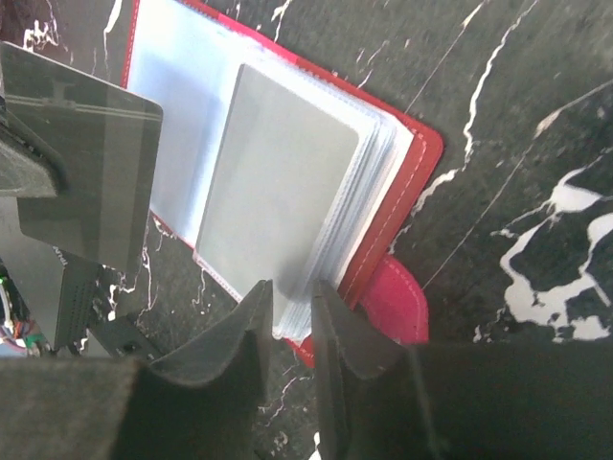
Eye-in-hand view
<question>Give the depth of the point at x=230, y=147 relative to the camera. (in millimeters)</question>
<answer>About 160 millimeters from the camera.</answer>
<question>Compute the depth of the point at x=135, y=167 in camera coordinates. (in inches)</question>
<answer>It's about 5.8 inches away.</answer>
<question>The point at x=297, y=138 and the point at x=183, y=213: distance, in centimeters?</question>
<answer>Straight line: 8.2 centimeters.</answer>
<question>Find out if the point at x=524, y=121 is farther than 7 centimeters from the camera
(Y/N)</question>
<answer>Y</answer>
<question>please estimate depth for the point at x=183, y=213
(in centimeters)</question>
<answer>I'd say 19.2 centimeters.</answer>
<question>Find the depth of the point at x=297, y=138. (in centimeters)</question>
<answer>It's 13.4 centimeters away.</answer>
